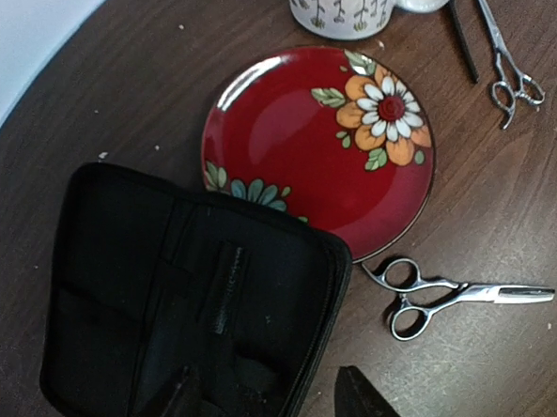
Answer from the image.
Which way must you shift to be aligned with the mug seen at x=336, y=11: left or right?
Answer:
My answer: right.
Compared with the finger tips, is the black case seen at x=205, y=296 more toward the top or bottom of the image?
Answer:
The black case seen at x=205, y=296 is nearer the top of the image than the finger tips.
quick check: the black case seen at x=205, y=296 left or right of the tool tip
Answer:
For the black case seen at x=205, y=296, it's left.
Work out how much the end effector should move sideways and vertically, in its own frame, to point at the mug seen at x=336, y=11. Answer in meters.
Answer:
Go 0.048m right and 0.143m up.
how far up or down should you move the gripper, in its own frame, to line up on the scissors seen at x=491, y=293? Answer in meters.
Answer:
Shift 0.038m down.
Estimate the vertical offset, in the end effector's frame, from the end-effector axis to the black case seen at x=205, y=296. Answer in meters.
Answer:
Move 0.036m down.
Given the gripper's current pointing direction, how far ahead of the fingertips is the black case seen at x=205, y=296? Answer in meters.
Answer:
About 0.090m along the axis.
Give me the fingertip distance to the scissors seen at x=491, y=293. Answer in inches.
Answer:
About 7.3in from the scissors seen at x=491, y=293.
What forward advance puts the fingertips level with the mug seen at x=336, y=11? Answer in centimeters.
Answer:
16.9cm along the approach axis.
